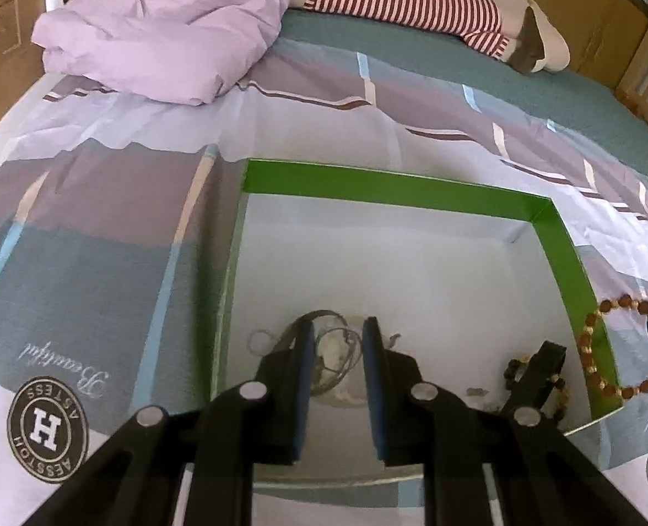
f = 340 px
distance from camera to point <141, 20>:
0.313 m
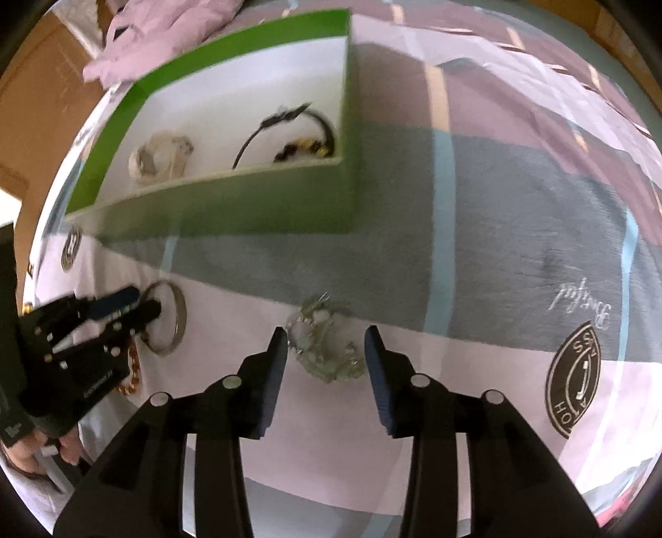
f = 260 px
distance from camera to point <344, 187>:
0.107 m
